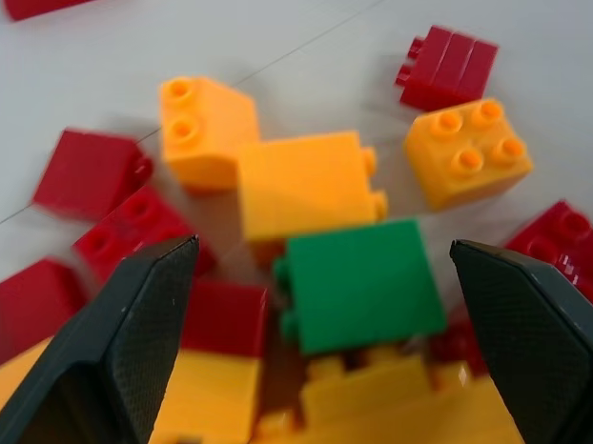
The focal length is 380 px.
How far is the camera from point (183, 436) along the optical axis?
0.087 metres

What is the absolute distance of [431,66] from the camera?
0.469 feet

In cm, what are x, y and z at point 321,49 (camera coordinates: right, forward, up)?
(1.1, 16.2, 7.5)

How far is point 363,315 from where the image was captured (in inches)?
3.73

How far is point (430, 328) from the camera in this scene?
9.3 cm

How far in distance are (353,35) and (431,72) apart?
4.2 cm

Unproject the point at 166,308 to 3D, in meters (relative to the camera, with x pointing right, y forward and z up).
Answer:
(-0.026, 0.076, -0.017)

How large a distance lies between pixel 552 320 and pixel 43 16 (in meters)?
0.229

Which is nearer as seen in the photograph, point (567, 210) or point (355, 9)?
point (567, 210)

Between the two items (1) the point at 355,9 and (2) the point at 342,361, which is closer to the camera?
(2) the point at 342,361

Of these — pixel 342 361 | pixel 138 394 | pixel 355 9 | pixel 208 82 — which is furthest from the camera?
pixel 355 9

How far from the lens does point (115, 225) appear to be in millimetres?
111

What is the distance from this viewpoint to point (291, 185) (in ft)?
0.360

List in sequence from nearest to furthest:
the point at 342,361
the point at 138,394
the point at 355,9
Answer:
the point at 138,394 → the point at 342,361 → the point at 355,9

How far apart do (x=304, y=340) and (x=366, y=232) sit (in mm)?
33

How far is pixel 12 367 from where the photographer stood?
88mm

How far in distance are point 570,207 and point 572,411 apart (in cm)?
7.9

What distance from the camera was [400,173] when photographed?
0.136 m

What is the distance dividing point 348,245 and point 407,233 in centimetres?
1.6

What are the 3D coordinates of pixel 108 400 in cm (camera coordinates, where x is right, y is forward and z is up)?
(-3.0, 5.8, -2.8)

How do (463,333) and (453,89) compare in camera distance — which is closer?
(463,333)

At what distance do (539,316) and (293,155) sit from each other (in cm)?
7.4

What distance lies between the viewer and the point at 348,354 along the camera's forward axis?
0.316ft
